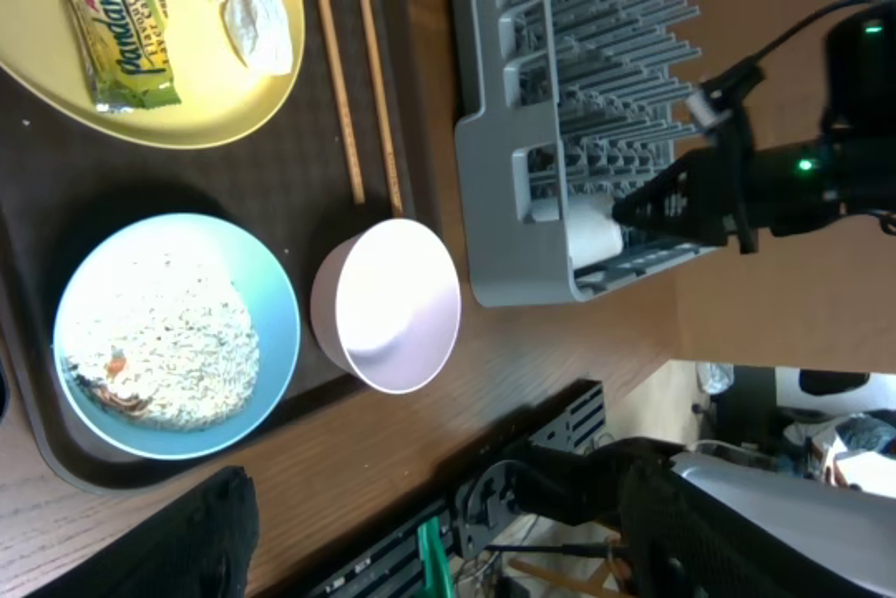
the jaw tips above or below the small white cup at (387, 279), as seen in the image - below
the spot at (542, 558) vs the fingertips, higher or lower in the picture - lower
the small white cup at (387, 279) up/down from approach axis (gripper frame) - down by 0.09 meters
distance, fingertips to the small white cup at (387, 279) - 0.32 meters
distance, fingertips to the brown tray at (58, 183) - 0.26 meters
